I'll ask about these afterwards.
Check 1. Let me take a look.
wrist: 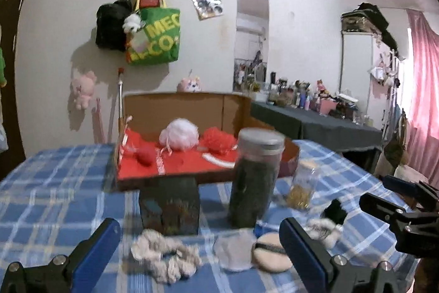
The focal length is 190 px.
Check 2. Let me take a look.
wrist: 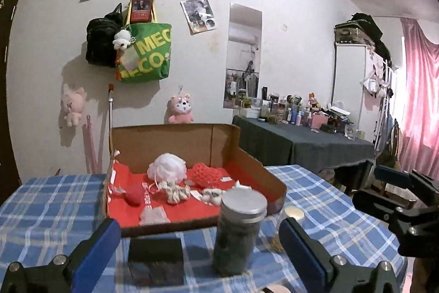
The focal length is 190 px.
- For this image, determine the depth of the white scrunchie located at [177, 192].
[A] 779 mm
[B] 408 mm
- [B] 408 mm
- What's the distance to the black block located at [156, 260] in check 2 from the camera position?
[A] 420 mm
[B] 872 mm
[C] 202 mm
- [C] 202 mm
